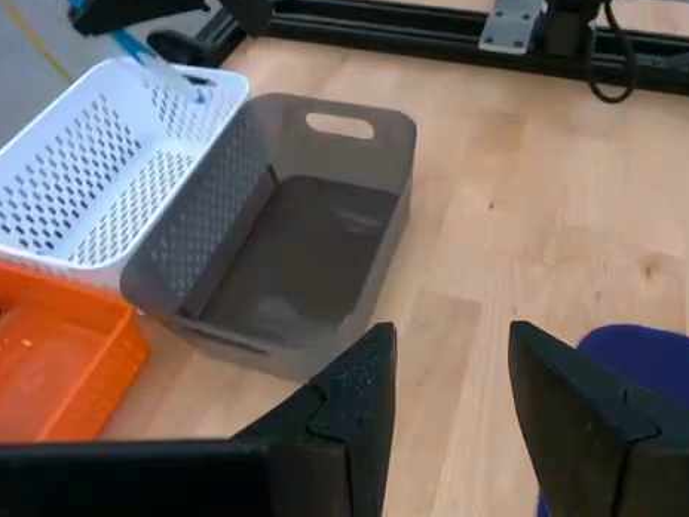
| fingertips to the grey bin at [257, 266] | 29.4 cm |
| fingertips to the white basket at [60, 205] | 39.8 cm |
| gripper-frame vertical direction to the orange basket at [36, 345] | down |
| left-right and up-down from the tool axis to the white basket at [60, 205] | 28.7 cm left / 3.8 cm down |
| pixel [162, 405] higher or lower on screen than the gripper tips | lower |
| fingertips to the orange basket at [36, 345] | 36.0 cm |
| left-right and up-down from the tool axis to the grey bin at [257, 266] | 12.6 cm left / 8.2 cm down |
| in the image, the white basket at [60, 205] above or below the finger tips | above |
